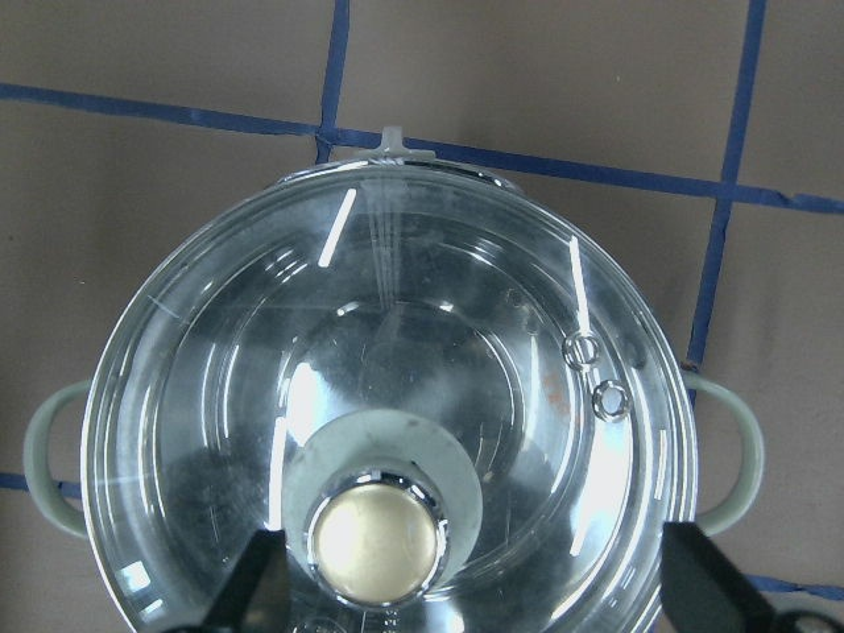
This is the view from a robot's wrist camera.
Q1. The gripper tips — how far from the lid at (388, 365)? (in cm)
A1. 14 centimeters

